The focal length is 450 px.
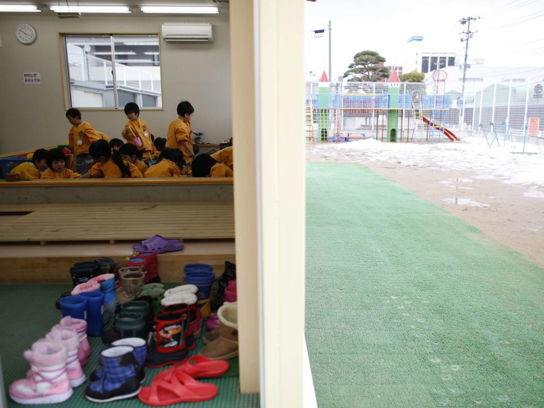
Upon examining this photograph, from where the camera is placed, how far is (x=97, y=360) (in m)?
1.93

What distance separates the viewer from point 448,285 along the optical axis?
308cm

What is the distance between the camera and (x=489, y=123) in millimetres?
15839

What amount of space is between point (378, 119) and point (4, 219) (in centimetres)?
1534

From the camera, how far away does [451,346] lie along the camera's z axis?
2.31 meters

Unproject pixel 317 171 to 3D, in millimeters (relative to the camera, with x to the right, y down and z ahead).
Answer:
(866, -609, 8554)

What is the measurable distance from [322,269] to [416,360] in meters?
1.29

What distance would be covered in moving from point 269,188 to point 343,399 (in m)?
1.13

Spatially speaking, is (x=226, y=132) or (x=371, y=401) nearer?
(x=371, y=401)

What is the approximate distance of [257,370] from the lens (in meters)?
1.69

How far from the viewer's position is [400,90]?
16.9 meters

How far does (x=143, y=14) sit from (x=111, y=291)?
664 cm

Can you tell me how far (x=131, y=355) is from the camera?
5.58ft

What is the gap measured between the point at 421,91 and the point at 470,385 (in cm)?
1645

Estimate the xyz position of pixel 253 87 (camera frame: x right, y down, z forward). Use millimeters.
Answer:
(-61, -384, 1496)

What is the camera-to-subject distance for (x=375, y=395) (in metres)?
1.92

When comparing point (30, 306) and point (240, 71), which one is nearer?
point (240, 71)

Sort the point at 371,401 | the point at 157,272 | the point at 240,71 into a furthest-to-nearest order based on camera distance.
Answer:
the point at 157,272 → the point at 371,401 → the point at 240,71

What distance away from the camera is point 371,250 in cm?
384

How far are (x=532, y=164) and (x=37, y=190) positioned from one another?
9810mm

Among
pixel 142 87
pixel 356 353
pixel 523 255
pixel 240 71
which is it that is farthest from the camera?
pixel 142 87

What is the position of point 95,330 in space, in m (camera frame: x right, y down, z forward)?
(-0.84, 0.60, 2.14)

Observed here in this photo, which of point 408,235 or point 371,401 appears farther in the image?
point 408,235
